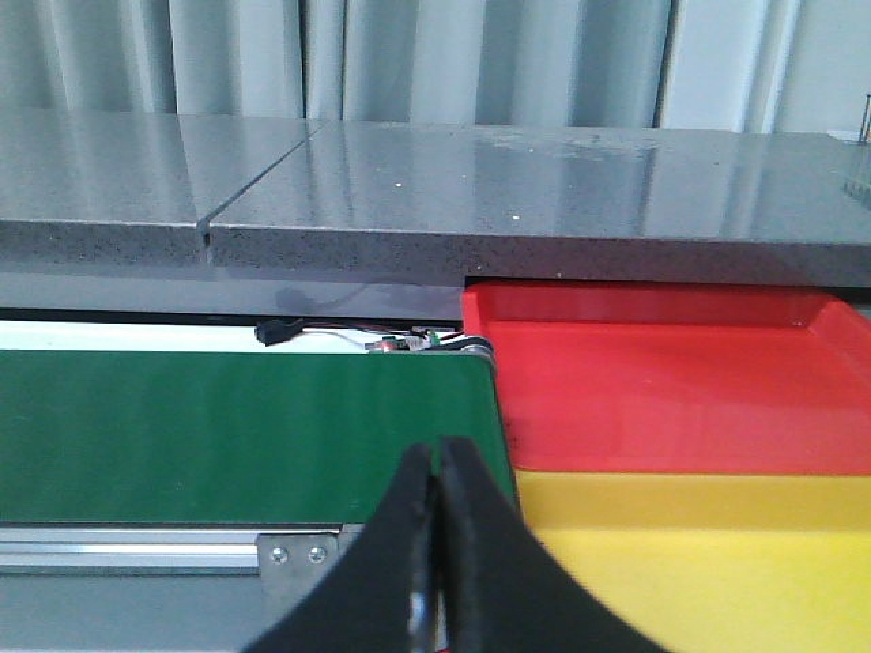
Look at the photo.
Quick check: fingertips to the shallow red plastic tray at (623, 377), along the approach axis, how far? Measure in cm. 37.4 centimetres
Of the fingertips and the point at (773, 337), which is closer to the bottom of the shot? The fingertips
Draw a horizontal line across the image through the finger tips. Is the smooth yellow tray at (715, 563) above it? No
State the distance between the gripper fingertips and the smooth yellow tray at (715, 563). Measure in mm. 295 millimetres
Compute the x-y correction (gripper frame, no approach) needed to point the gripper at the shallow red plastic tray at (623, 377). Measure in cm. Right: 14.4 centimetres, down: 16.1 centimetres
